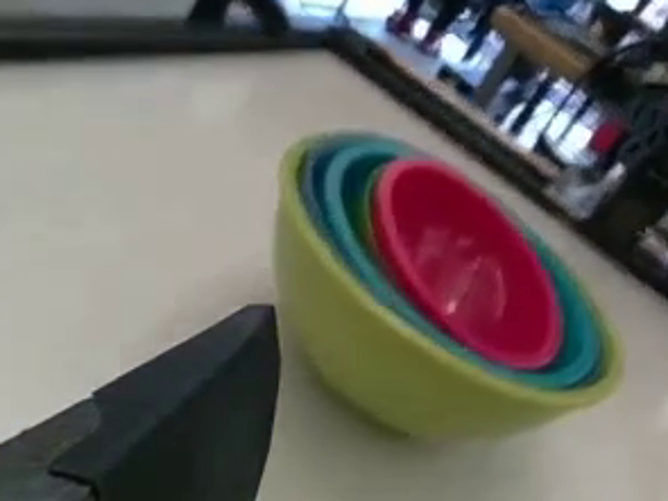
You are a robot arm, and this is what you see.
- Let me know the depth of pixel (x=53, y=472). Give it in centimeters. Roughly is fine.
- The depth is 6 cm.
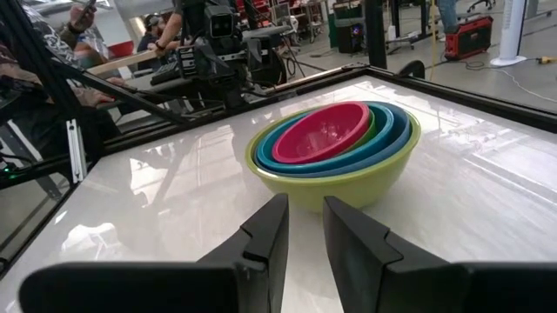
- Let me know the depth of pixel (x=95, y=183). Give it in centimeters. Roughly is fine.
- The depth is 54 cm.
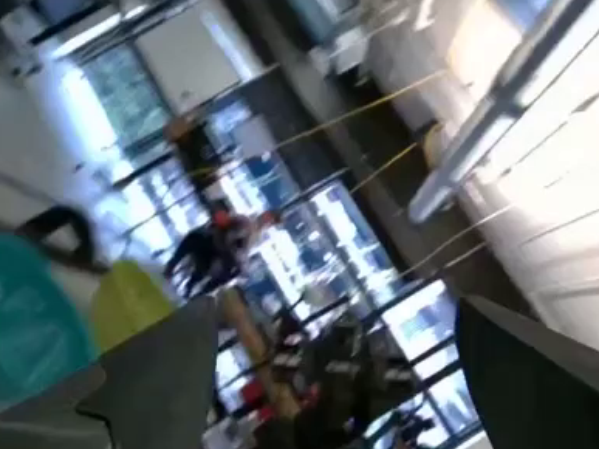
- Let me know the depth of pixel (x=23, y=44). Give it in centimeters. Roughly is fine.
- The depth is 371 cm.
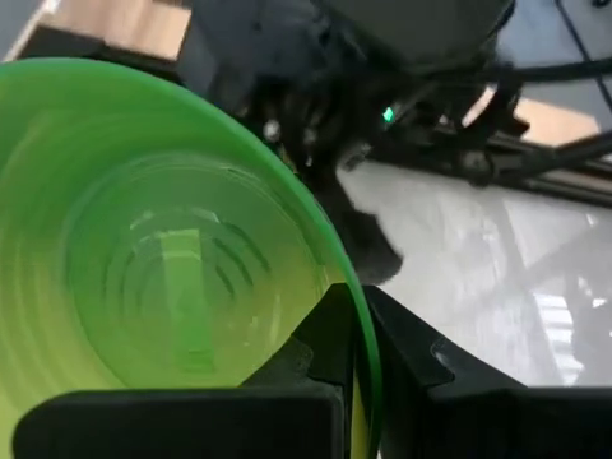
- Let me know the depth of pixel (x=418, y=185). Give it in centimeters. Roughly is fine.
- The depth is 45 cm.
